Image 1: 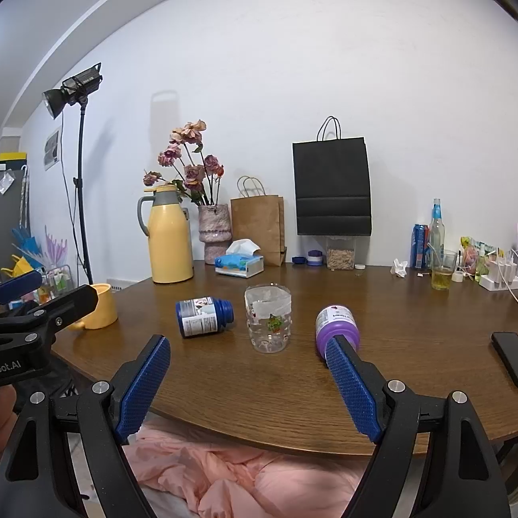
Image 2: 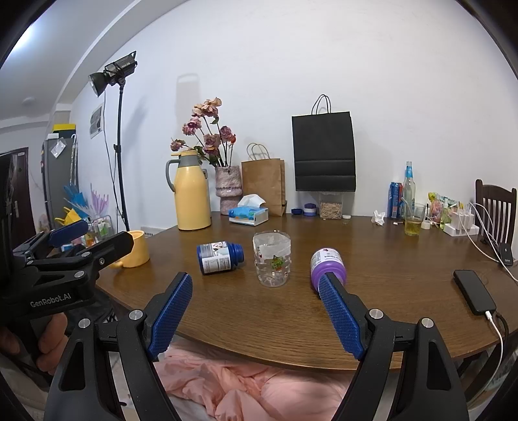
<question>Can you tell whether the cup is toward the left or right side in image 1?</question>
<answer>left</answer>
